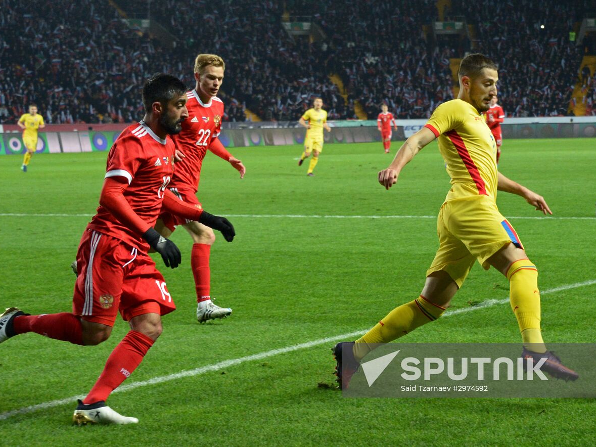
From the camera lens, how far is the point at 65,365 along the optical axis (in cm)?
494

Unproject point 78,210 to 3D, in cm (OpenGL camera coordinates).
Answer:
(-370, 23, -1401)

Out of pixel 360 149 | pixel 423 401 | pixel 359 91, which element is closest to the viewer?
pixel 423 401

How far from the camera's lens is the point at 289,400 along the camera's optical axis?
4.15 m

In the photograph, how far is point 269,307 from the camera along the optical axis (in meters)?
6.46

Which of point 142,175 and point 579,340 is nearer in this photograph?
point 142,175

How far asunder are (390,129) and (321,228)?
23.1 m

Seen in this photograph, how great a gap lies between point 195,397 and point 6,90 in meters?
42.3

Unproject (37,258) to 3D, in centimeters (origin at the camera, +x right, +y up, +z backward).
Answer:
(-287, -38, -912)

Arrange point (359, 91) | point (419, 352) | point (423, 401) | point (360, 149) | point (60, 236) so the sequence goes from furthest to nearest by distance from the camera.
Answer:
point (359, 91), point (360, 149), point (60, 236), point (419, 352), point (423, 401)

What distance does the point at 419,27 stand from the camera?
174ft

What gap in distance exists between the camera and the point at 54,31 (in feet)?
158

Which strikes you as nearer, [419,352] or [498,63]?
[419,352]

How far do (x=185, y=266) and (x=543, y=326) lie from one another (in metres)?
4.20

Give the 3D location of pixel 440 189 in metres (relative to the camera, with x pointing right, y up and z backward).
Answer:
(2.87, 0.69, -16.58)

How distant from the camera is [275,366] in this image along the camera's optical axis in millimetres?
4789

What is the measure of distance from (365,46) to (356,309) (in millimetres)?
47507

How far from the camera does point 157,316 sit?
403 centimetres

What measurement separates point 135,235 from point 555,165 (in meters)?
19.8

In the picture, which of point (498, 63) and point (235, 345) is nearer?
point (235, 345)

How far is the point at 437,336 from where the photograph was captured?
5.32 m

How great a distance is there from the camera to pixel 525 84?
1917 inches

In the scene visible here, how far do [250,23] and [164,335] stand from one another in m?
48.9
